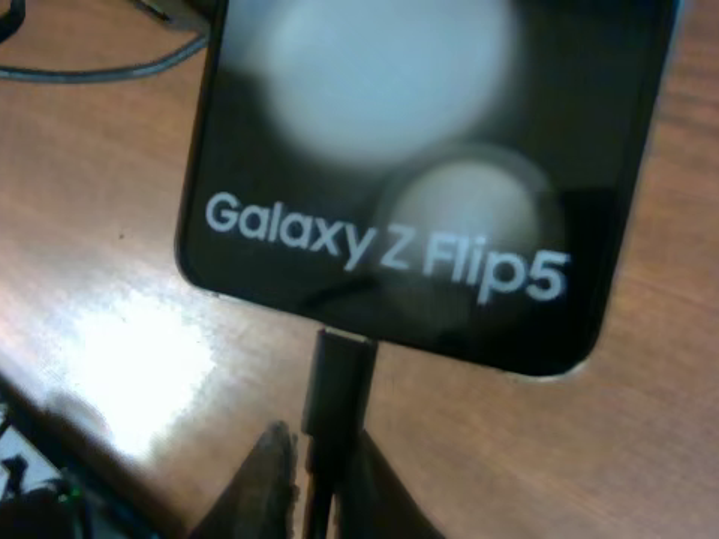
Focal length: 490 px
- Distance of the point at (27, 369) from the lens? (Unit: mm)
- The point at (27, 369) sits about 378mm away.
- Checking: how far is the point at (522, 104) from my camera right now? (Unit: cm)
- Maybe 6.5cm.
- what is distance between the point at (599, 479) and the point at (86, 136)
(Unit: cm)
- Roughly 41.3cm.
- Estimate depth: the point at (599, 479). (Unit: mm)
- It's about 226mm away.
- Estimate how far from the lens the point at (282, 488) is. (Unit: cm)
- The point at (282, 488) sits about 7.2cm away.
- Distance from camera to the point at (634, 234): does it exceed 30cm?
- No
